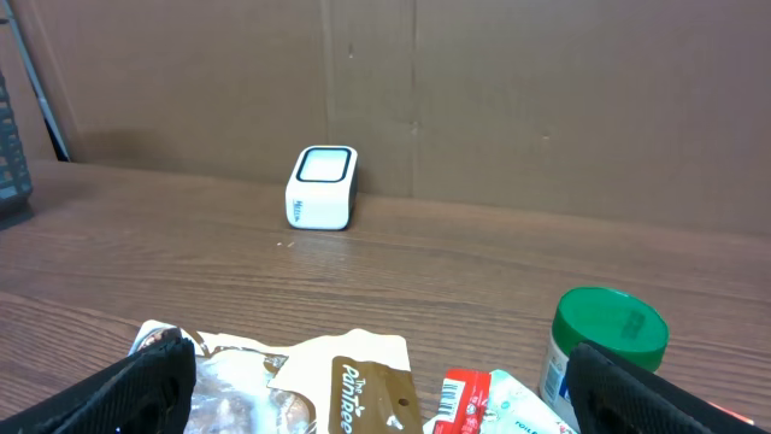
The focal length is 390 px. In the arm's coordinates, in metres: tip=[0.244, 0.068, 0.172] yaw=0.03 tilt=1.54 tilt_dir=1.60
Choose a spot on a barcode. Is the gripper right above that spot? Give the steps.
Barcode: pixel (453, 386)
Where the gripper would land: below the image
Offset right in the image: about 0.048 m
Offset up in the image: about 0.122 m
Image right, in the arm's axes = (cos(yaw), sin(yaw)) = (cos(0.03), sin(0.03)) = (1.000, 0.030)
Image up, in the arm's axes = (-sin(yaw), cos(yaw)) = (-0.030, 1.000)
Move = offset right * image right + offset up * image up = 0.048 * (1.000, 0.030) + 0.122 * (-0.030, 1.000) = (0.044, 0.123) m
New position = tip + move = (0.244, 0.068) + (0.044, 0.123) = (0.288, 0.191) m
Length of the move = sqrt(0.044^2 + 0.123^2) = 0.131 m
Lined up (within 0.02 m)? 0.131 >= 0.02, so no
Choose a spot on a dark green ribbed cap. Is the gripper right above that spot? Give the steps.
Dark green ribbed cap: pixel (606, 317)
Where the gripper would land: below the image
Offset right in the image: about 0.146 m
Offset up in the image: about 0.131 m
Image right, in the arm's axes = (cos(yaw), sin(yaw)) = (cos(0.03), sin(0.03)) = (1.000, 0.030)
Image up, in the arm's axes = (-sin(yaw), cos(yaw)) = (-0.030, 1.000)
Move = offset right * image right + offset up * image up = 0.146 * (1.000, 0.030) + 0.131 * (-0.030, 1.000) = (0.142, 0.135) m
New position = tip + move = (0.244, 0.068) + (0.142, 0.135) = (0.386, 0.203) m
Length of the move = sqrt(0.142^2 + 0.135^2) = 0.196 m
Lined up (within 0.02 m)? 0.196 >= 0.02, so no
